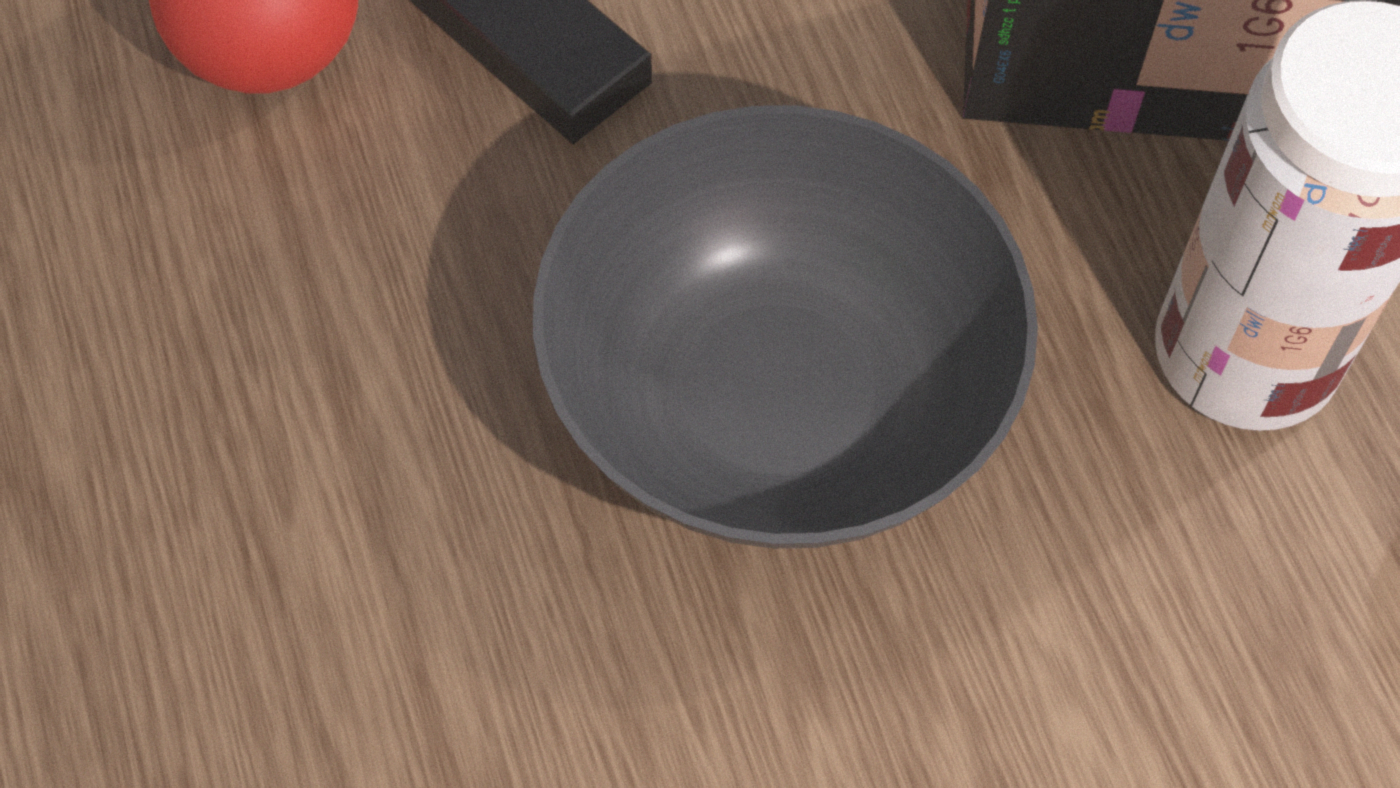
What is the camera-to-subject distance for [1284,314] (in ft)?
2.05

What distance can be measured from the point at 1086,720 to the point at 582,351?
0.19 m

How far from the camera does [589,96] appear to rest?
72.6cm

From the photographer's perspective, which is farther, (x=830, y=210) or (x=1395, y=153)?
(x=830, y=210)

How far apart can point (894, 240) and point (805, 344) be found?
0.142 feet

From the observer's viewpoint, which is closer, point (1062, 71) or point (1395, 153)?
point (1395, 153)

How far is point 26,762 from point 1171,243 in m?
0.39

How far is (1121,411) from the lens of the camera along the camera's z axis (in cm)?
69.5

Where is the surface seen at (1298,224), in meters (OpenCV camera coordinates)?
(0.160, -0.045, 0.589)

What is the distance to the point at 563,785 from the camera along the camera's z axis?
63.5cm

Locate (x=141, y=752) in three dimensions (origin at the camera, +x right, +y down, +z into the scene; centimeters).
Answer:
(-16.2, 10.4, 63.8)

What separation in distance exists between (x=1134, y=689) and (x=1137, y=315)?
129 mm

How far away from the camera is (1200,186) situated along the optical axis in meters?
0.74

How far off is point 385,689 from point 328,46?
21.5 centimetres

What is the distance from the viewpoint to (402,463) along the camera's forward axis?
0.68 meters

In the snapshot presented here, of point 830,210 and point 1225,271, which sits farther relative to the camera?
point 830,210

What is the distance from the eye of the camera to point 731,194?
2.300 feet

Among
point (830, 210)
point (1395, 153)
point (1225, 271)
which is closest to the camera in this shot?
point (1395, 153)

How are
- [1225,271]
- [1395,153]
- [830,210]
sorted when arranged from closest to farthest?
[1395,153], [1225,271], [830,210]

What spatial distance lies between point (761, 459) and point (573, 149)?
0.13m

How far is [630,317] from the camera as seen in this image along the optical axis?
692 mm

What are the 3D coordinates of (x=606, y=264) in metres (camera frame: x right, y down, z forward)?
(-0.029, -0.040, 0.685)

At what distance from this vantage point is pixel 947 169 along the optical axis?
676mm
